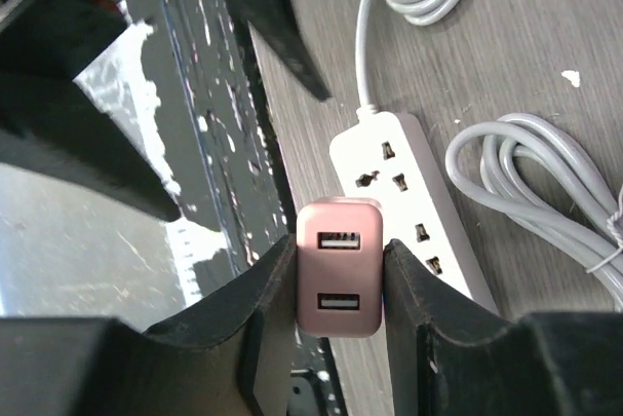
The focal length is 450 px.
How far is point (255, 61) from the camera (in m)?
0.333
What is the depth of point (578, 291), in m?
0.235
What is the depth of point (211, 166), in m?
0.355
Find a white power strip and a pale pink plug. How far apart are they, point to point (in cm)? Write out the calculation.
White power strip: pixel (388, 173), depth ≈ 24.8 cm
Pale pink plug: pixel (340, 247), depth ≈ 13.0 cm
Difference in the image plane ≈ 3.7 cm
Depth difference = 24.8 - 13.0 = 11.8 cm
Distance = √(difference in the image plane² + depth difference²) = √(3.7² + 11.8²) = 12.4 cm
